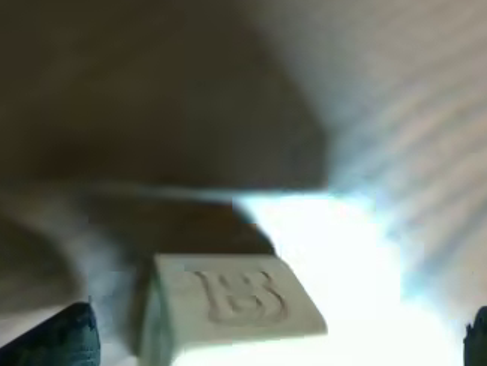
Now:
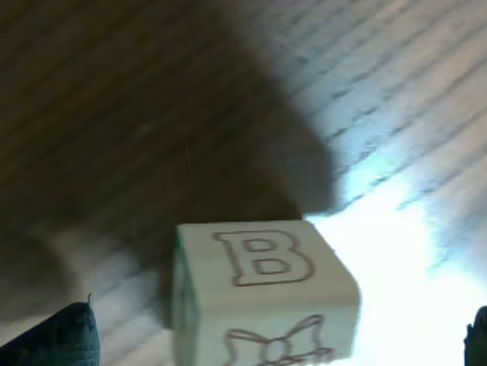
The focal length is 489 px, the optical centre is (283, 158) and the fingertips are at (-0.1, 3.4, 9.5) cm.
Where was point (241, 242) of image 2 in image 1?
[218, 277]
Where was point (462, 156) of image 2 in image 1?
[427, 205]
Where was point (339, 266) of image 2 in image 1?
[310, 305]
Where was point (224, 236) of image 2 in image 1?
[201, 270]
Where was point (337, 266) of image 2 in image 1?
[308, 305]
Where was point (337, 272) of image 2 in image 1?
[308, 311]
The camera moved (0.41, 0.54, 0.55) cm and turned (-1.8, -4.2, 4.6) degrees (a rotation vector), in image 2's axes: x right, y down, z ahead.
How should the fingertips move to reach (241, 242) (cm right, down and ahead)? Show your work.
Match in image 1: (218, 277)
Lens distortion: small
Without the rotation = (218, 277) rotated by (1.8, 4.2, -4.6) degrees = (263, 263)
Shift in x = 263 - 241 = 22 px
Pixels from centre = 263 - 283 = -20 px
Depth = (focal length * move right - pixels from centre * move ahead) / shift = (489 * 0.41 - (-20) * 0.55) / 22 = (200.49 - (-11)) / 22 = 211.49 / 22 = 9.6 cm
Right of the camera = (x - centre x) * depth / focal length = (241 - 283) * 9.6 / 489 = -0.8 cm
Down from the camera = (y - centre y) * depth / focal length = (242 - 158) * 9.6 / 489 = 1.6 cm
Offset = (right, down, depth) - fingertips = (-0.8, 1.6, 9.6) - (-0.1, 3.4, 9.5) = (-0.7, -1.8, 0.1) cm
Would the fingertips close on that exact spot? maybe
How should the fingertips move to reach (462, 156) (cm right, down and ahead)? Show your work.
Match in image 1: (427, 205)
Lens distortion: small
Without the rotation = (427, 205) rotated by (1.8, 4.2, -4.6) degrees = (469, 177)
Shift in y = 177 - 156 = 21 px
Pixels from centre = 177 - 158 = 19 px
Depth = (focal length * move down - pixels from centre * move ahead) / shift = (489 * 0.54 - 19 * 0.55) / 21 = (264.06 - 10.45) / 21 = 253.61 / 21 = 12.1 cm
Right of the camera = (x - centre x) * depth / focal length = (462 - 283) * 12.1 / 489 = 4.4 cm
Down from the camera = (y - centre y) * depth / focal length = (156 - 158) * 12.1 / 489 = 0.0 cm
Offset = (right, down, depth) - fingertips = (4.4, 0.0, 12.1) - (-0.1, 3.4, 9.5) = (4.5, -3.4, 2.6) cm
Would the fingertips close on that exact spot? no
